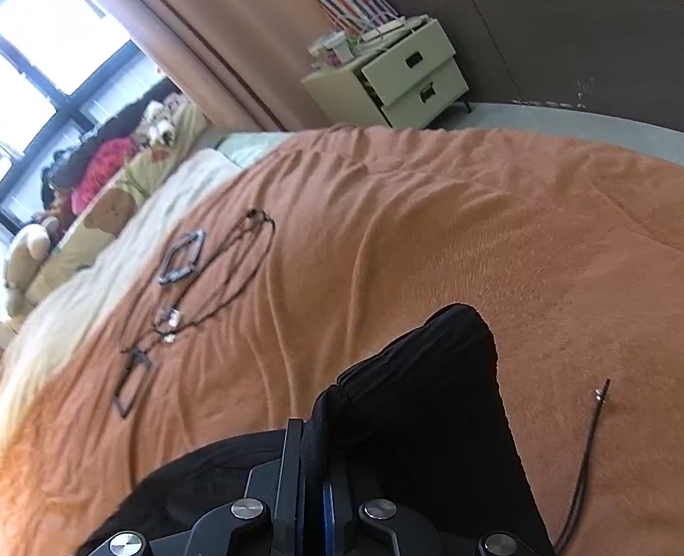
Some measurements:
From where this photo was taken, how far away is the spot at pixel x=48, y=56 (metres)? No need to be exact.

about 1.50 m

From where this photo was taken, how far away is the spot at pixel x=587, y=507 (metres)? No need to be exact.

about 0.12 m

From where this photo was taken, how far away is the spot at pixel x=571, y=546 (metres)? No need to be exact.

about 0.11 m

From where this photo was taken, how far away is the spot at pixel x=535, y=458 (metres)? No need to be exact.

about 0.15 m

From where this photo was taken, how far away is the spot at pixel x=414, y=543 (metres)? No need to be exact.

about 0.06 m

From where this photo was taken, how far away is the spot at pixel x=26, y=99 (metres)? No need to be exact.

about 1.50 m

